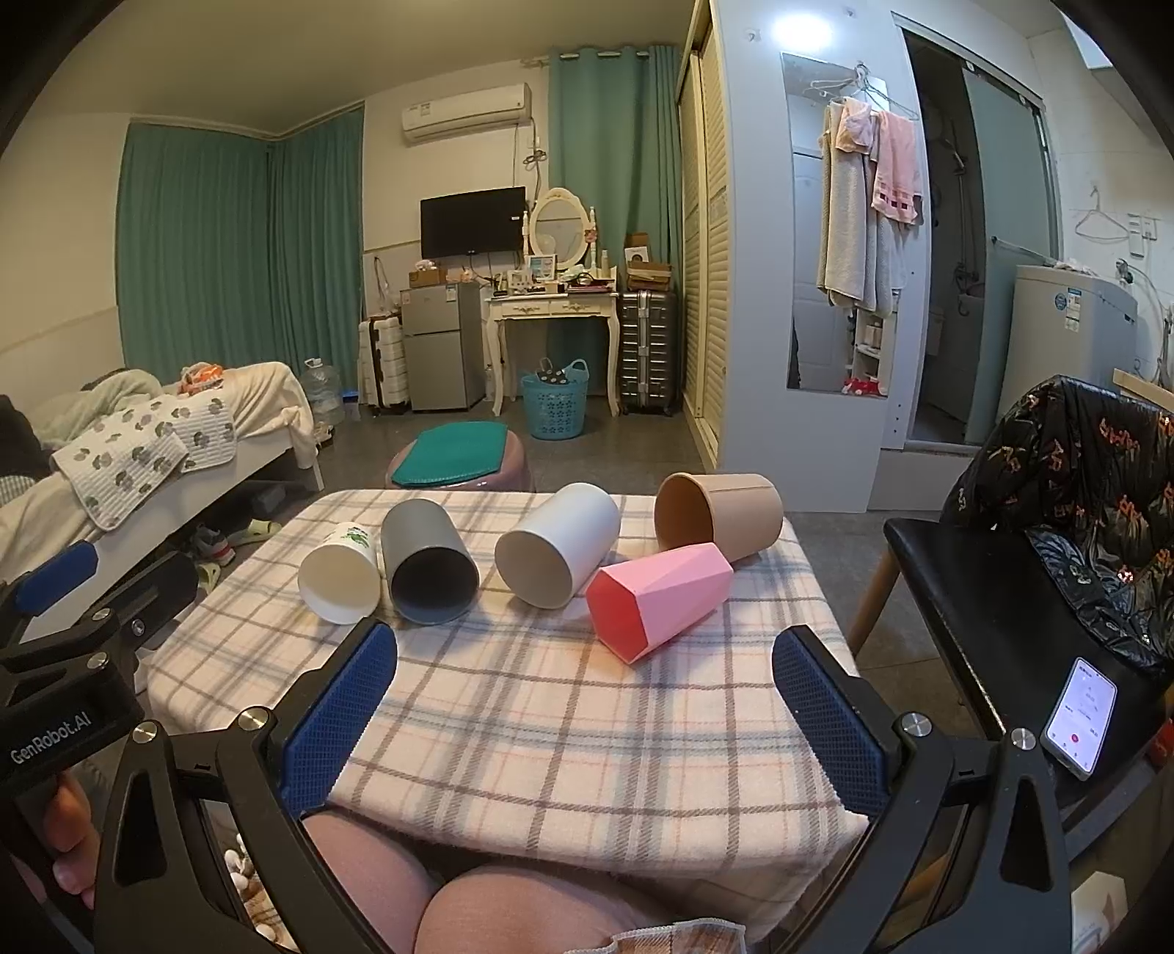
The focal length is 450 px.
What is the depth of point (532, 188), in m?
2.387
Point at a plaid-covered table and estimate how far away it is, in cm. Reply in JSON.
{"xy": [551, 734], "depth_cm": 24.1}
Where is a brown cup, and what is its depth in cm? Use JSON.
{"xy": [723, 514], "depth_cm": 34.0}
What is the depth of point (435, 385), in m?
2.692
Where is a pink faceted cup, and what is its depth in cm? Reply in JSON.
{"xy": [661, 595], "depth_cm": 27.8}
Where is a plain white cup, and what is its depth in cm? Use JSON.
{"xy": [558, 544], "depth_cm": 32.2}
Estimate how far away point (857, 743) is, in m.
0.062
